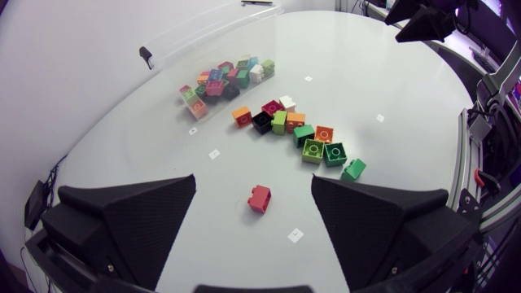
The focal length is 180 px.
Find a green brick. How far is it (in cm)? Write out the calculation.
Location: (304, 131)
Endpoints: (293, 138), (314, 132)
Size in pixels = √((314 - 293)² + (138 - 132)²) = 22 px
Real size ≈ 3.6 cm
Depth = focal length · real size / size in pixels = 180 · 3.6 / 22 = 29.5 cm
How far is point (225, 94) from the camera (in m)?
0.38
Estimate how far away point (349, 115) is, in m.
0.33
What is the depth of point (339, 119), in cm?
33.4
